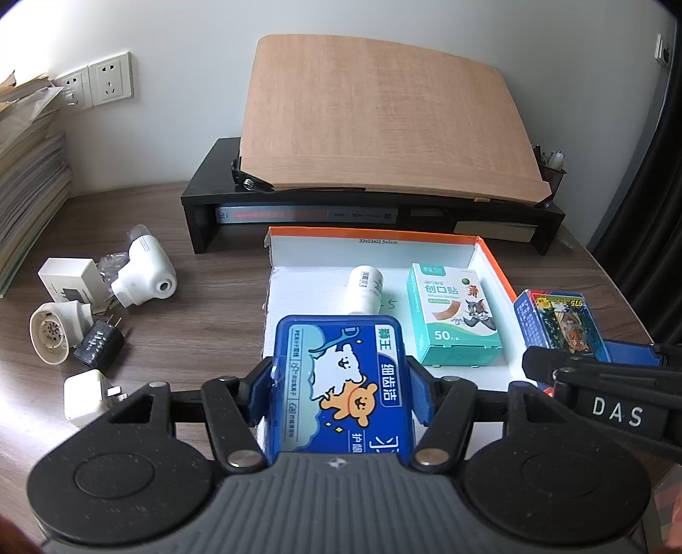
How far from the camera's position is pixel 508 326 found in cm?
26.5

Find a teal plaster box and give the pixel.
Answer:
(452, 315)

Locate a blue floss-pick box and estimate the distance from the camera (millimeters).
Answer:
(341, 379), 120 millimeters

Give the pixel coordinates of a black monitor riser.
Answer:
(205,205)

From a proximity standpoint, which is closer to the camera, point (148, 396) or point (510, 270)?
point (148, 396)

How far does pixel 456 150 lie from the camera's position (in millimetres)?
335

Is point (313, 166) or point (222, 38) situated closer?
point (313, 166)

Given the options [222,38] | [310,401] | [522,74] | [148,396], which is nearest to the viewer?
[148,396]

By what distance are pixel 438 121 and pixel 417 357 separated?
284 mm

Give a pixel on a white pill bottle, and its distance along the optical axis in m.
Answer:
[365, 290], 0.269 m

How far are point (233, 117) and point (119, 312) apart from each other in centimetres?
33.4

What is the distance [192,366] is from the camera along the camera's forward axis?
9.37 inches

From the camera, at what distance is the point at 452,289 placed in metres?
0.280

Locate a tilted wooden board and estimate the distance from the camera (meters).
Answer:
(380, 115), 0.329 meters

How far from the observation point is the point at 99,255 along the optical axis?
0.324m

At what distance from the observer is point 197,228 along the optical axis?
31.7cm

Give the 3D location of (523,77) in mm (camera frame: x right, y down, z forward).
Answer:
(323, -377, 396)

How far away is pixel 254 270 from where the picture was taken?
0.326 meters

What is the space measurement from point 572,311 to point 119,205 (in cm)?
58.4

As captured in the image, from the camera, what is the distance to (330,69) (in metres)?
0.334

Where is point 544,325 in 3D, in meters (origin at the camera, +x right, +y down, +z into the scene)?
(0.114, 0.019, 0.149)

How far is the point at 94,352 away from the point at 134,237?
0.130 metres
